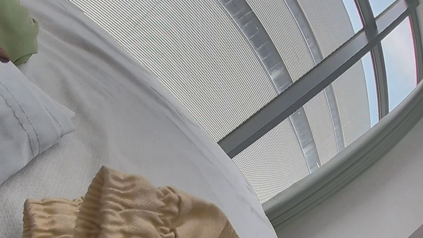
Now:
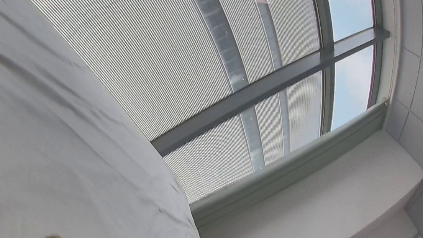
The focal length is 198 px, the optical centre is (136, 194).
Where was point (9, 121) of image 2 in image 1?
[134, 110]
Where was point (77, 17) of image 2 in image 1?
[132, 28]
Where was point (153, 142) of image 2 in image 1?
[219, 145]
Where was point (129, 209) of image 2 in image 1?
[236, 206]
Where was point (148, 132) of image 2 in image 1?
[212, 135]
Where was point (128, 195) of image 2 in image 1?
[231, 192]
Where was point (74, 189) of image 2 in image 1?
[201, 182]
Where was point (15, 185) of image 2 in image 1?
[165, 172]
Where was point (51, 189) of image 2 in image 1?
[189, 180]
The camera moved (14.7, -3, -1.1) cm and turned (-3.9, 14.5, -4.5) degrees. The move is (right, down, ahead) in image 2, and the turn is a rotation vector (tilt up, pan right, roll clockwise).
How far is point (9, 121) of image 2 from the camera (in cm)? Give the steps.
In image 1: (134, 110)
Lens distortion: too large to triangulate
Depth by eye ≈ 28.5 cm
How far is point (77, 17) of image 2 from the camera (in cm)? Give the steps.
In image 1: (132, 28)
Lens distortion: too large to triangulate
Depth by eye ≈ 79.3 cm
